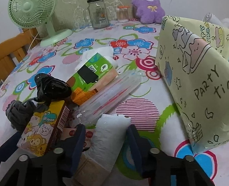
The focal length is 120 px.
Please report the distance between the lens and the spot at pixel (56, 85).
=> 0.130 metres.
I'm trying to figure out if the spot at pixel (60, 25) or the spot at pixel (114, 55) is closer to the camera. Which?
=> The spot at pixel (114, 55).
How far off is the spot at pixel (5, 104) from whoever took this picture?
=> 0.207 metres.
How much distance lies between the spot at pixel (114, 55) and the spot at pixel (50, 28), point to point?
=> 0.406 metres.
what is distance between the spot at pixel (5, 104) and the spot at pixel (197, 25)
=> 0.429 metres.
